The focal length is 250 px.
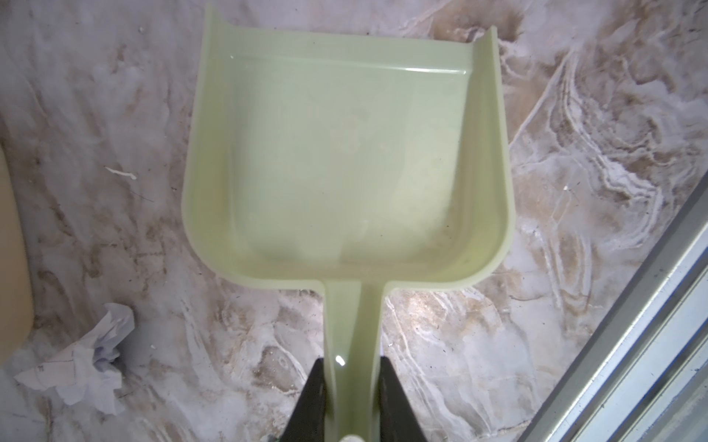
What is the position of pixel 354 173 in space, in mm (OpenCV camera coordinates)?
(3, -27, 122)

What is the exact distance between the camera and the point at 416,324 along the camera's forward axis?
6.42 inches

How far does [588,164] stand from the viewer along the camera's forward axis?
138mm

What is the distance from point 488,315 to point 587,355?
74 mm

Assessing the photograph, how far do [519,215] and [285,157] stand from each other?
0.444ft

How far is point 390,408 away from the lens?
0.205 ft

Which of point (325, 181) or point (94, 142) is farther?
point (94, 142)

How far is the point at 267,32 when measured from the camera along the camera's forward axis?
11.8 centimetres

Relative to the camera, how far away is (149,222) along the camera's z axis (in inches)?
6.09

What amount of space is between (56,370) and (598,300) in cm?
33.8

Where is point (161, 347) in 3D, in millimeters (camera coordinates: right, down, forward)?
(-132, 75, 174)

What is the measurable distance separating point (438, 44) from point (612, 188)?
12.4 cm

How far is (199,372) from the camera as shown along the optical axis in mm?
177

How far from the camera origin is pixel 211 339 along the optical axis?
0.17 metres

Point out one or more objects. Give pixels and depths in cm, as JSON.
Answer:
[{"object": "pale green dustpan", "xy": [345, 153], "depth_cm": 12.2}]

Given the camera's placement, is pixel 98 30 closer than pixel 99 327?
Yes

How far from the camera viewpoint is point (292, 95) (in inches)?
4.77

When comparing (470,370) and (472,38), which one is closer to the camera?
(472,38)
